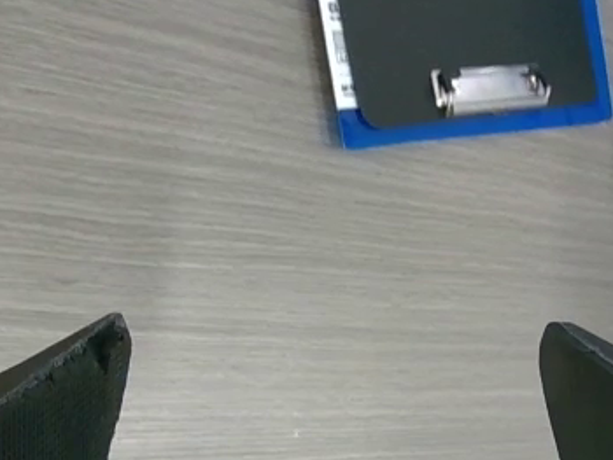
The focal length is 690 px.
How far is it from the spot at 465,305 over to the spot at 251,160 in inches? Roughly is fine.
Approx. 7in.
Need the closer of the spot at 251,160 and the spot at 487,362 to the camera.
The spot at 251,160.
Tell me which of the spot at 111,144 and the spot at 459,341 is more distant from the lens.
The spot at 459,341.
Estimate the distance from the camera to the spot at 465,305. In inches, please. Roughly is fine.
Approx. 17in.
What's the range from the camera to the spot at 359,9 in inches? Roughly is fine.
Approx. 16in.
Along the viewing direction, how far away is the spot at 573,338 in inches? Roughly is fine.
Approx. 5in.
Please determine how far apart the spot at 359,9 and the spot at 459,341 are. In inches, please. Roughly is fine.
Approx. 8in.
